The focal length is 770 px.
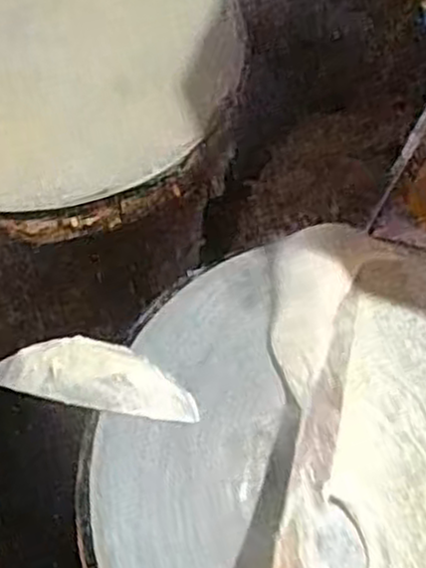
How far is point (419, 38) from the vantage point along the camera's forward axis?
0.906 m

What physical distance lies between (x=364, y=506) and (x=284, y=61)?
2.165 feet

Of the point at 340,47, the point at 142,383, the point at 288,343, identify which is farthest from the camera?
the point at 340,47

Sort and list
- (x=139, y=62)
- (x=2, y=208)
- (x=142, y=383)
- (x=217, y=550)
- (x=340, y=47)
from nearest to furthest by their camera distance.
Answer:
(x=142, y=383) → (x=217, y=550) → (x=2, y=208) → (x=139, y=62) → (x=340, y=47)

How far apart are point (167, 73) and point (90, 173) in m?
0.122

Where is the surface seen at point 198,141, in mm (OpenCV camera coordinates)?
(-12, -120, 651)

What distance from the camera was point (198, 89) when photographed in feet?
2.197

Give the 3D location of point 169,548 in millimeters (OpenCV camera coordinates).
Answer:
(-28, 170, 501)

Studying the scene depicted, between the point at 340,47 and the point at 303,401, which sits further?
the point at 340,47

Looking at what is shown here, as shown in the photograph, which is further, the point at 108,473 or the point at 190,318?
the point at 190,318

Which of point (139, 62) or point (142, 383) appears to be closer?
point (142, 383)

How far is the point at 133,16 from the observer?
704mm

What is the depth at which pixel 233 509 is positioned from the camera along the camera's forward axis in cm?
51.4

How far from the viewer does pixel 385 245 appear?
61.0 cm

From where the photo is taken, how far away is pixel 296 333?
0.553 meters

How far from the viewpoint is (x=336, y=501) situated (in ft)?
1.678

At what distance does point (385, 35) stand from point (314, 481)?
0.624 metres

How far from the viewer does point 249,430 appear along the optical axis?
1.765 ft

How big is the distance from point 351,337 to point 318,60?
538mm

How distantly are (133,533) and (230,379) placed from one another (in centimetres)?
12.5

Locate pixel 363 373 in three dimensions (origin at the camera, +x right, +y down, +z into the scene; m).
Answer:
(0.107, 0.064, 0.553)

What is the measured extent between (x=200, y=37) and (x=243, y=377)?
323 mm

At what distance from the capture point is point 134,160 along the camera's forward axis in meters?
0.632
